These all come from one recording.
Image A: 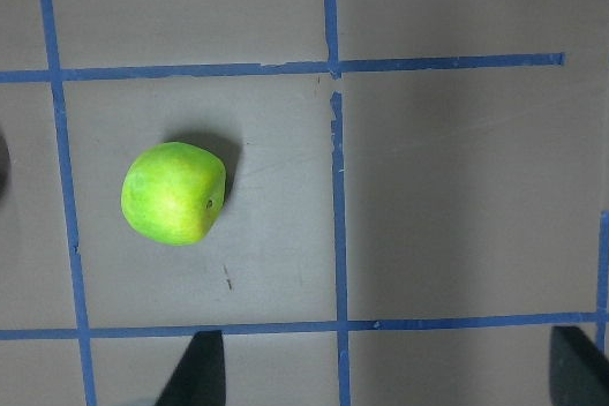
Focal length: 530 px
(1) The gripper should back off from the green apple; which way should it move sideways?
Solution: Right
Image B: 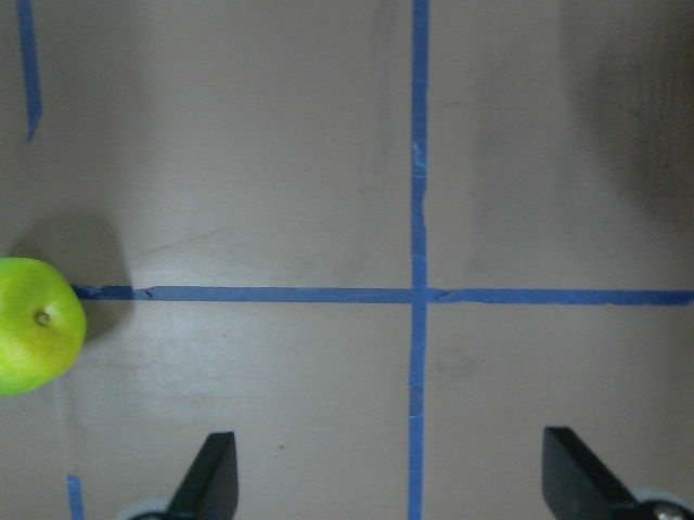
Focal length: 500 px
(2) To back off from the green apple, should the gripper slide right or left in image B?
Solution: Right
